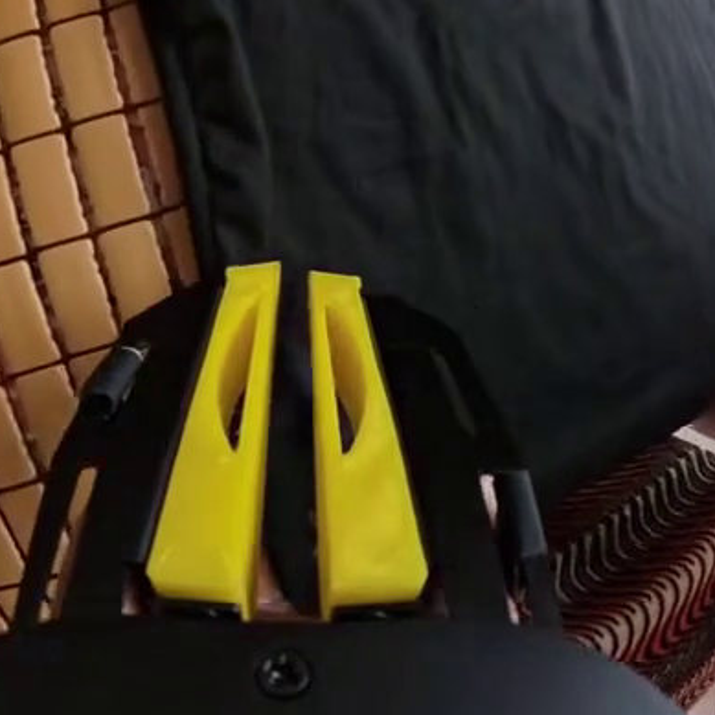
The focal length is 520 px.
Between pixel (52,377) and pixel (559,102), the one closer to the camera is pixel (52,377).
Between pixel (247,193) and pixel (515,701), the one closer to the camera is pixel (515,701).
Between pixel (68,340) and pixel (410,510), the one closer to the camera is pixel (410,510).
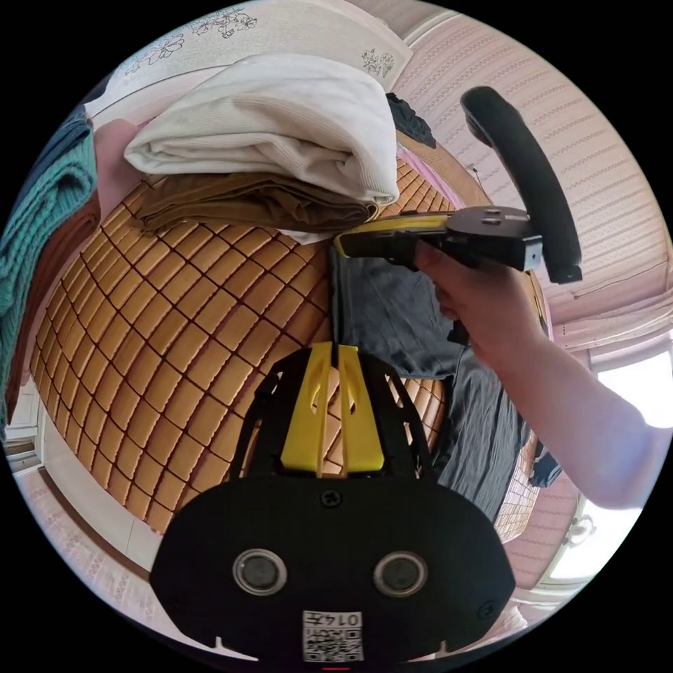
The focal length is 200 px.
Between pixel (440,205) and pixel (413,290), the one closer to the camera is pixel (413,290).
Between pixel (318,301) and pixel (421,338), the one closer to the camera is pixel (318,301).
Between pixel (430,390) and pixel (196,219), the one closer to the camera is pixel (196,219).
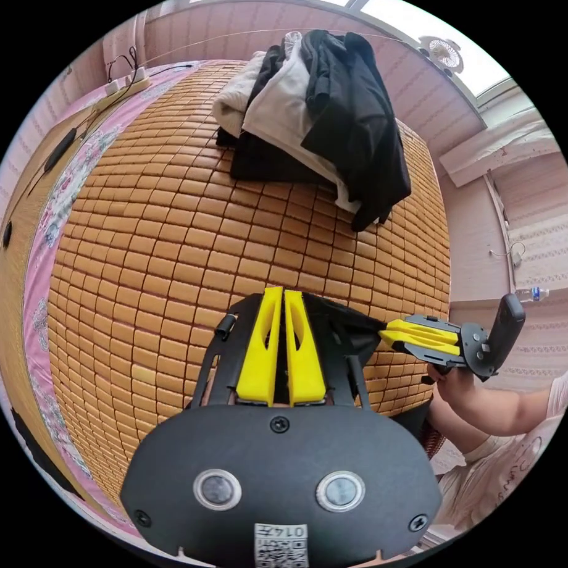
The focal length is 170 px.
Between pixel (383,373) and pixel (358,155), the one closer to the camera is pixel (358,155).
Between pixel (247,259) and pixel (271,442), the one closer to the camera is pixel (271,442).
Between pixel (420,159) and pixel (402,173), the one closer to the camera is pixel (402,173).
